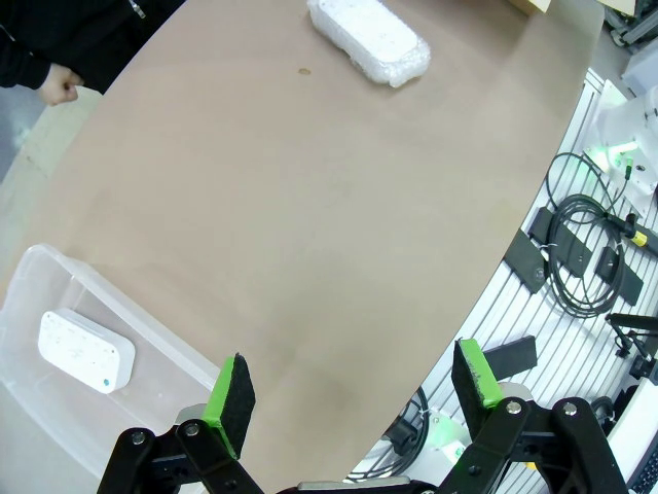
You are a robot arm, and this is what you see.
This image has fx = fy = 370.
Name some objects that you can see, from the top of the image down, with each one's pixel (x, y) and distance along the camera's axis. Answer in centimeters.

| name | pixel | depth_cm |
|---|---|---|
| bubble wrapped package | [376, 40] | 41.3 |
| coiled black cable | [580, 208] | 61.1 |
| black metal plate | [570, 250] | 60.3 |
| black metal plate | [521, 255] | 59.8 |
| black metal plate | [631, 285] | 61.0 |
| black metal plate | [510, 359] | 58.9 |
| translucent plastic bin | [169, 376] | 43.7 |
| coiled black cable | [398, 465] | 55.1 |

